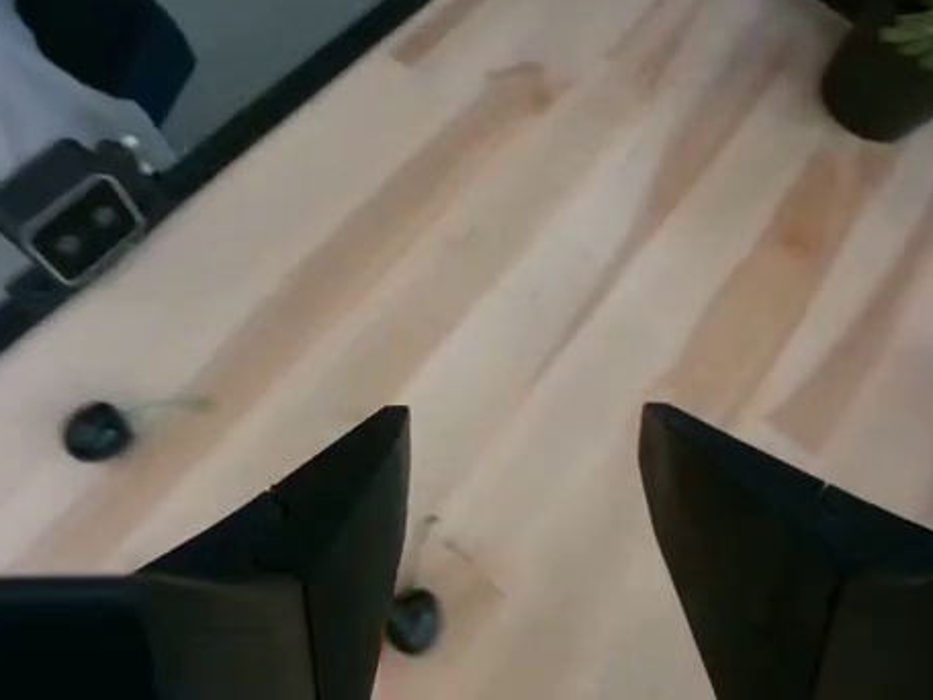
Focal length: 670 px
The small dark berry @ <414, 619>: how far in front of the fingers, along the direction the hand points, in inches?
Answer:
Along the tool axis, the small dark berry @ <414, 619> sits beyond the tool tip by 3.9 inches.
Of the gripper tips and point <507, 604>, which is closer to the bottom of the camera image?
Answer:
Point <507, 604> is nearer the bottom of the camera image than the gripper tips.
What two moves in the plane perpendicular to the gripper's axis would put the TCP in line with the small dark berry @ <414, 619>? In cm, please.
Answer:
Aligning the claw with the small dark berry @ <414, 619> in the gripper frame takes 3.3 centimeters to the left and 13.5 centimeters down.
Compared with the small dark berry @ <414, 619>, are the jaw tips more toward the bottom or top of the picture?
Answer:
The jaw tips are closer to the top edge than the small dark berry @ <414, 619>.
